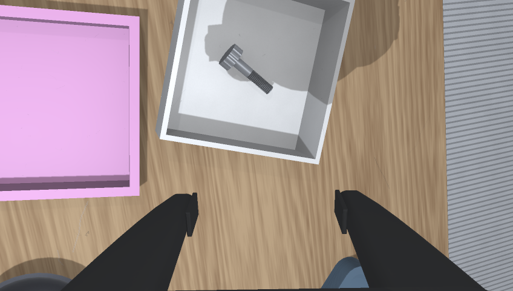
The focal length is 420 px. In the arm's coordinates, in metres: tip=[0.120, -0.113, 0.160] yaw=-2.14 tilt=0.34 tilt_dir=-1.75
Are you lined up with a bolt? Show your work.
Bolt: pixel (243, 68)
Going straight down, the gripper lands at: (189, 131)
Offset right in the picture ≈ 0.041 m
Offset up in the picture ≈ 0.047 m
Picture right, in the arm's axes = (cos(yaw), sin(yaw)) = (cos(-2.14), sin(-2.14)) = (-0.539, -0.842)
Picture up, in the arm's axes = (-sin(yaw), cos(yaw)) = (0.842, -0.539)
Move = offset right * picture right + offset up * picture up = 0.041 * (-0.539, -0.842) + 0.047 * (0.842, -0.539) = (0.017, -0.060) m
Goal = tip + move = (0.120, -0.113) + (0.017, -0.060) = (0.137, -0.173) m
Length of the move = sqrt(0.017^2 + (-0.060)^2) = 0.062 m
Lined up (within 0.02 m)? 0.062 >= 0.02, so no
